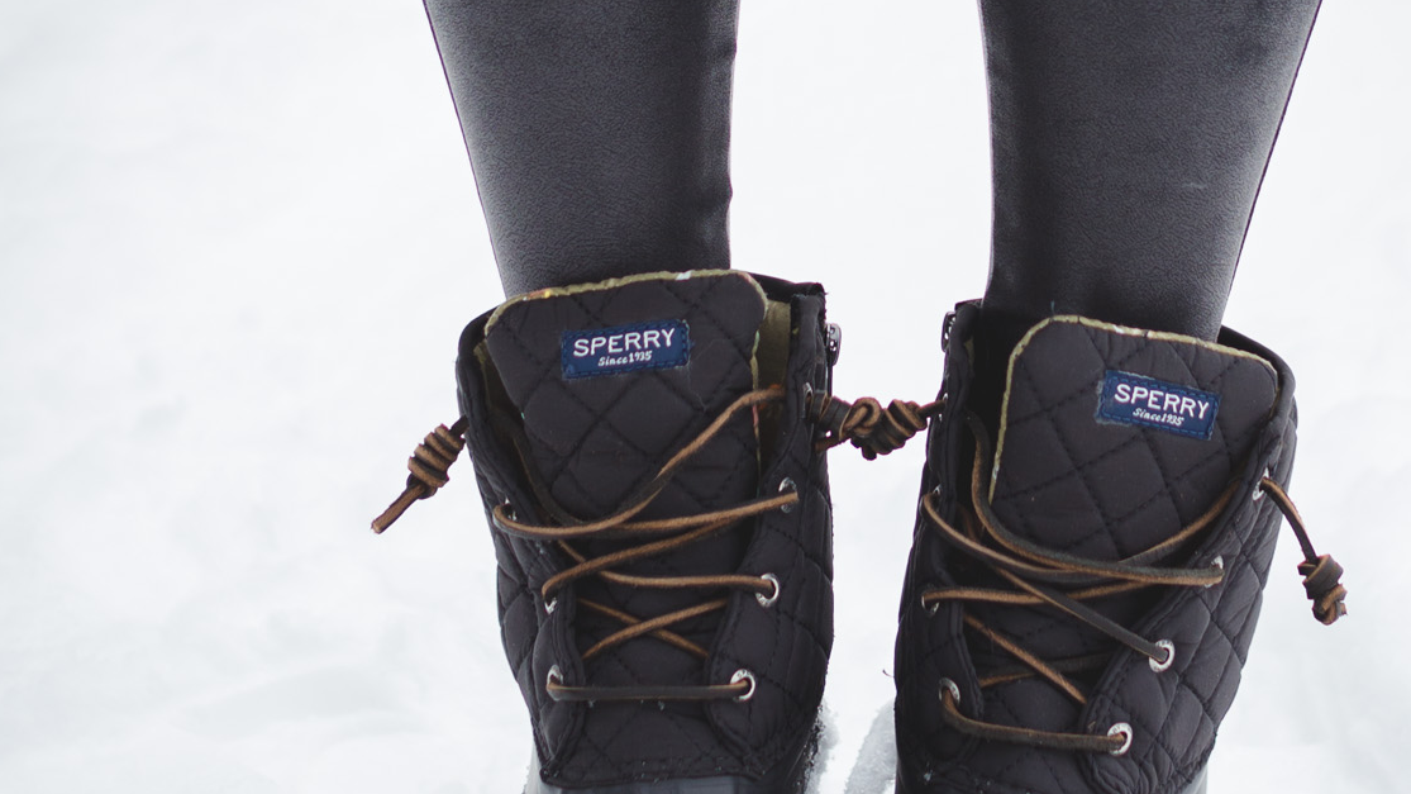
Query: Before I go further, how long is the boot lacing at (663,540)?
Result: 163 millimeters
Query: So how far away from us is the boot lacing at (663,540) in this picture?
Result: 530 millimeters
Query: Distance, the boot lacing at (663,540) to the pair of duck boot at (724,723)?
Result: 54 millimeters
